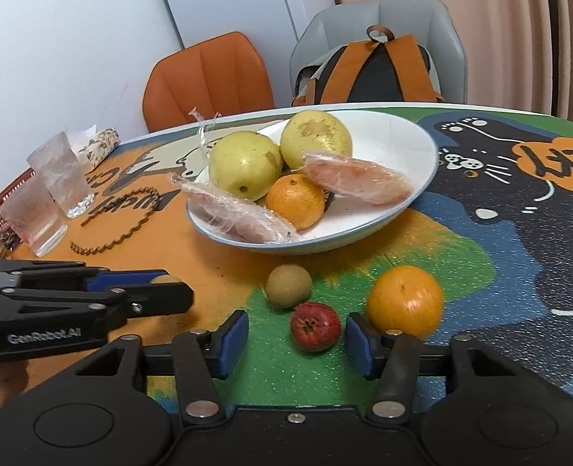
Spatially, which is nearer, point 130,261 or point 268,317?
point 268,317

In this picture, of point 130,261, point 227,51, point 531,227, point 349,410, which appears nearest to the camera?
point 349,410

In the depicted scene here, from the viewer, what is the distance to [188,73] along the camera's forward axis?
40.15 inches

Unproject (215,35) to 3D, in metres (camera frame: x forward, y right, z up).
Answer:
(1.016, -0.276, 0.748)

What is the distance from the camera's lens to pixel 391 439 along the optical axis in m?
0.047

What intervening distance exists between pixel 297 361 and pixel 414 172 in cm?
15.5

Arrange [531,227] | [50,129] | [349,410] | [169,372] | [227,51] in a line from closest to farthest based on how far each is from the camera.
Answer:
[349,410]
[169,372]
[531,227]
[50,129]
[227,51]

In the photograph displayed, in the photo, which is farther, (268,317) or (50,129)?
(50,129)

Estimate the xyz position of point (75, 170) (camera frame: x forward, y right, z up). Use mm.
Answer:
(401, -324, 98)

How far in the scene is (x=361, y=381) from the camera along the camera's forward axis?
0.144 m

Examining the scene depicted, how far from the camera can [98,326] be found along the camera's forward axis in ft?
0.380

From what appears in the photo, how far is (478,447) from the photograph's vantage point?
0.126ft

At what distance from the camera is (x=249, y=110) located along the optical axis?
1035 mm

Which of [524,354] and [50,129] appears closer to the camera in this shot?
[524,354]

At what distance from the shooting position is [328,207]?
0.248 meters

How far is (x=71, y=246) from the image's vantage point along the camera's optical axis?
0.346 meters

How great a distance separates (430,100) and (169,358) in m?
0.649

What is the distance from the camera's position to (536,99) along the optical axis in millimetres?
1005

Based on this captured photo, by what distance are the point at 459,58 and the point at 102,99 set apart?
1.045m

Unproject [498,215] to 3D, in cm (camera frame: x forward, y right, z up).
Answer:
(19.9, 15.8, 1.4)

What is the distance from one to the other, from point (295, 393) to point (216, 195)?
138 mm

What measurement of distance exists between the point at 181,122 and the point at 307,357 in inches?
43.58

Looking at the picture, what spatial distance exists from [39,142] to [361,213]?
948 millimetres
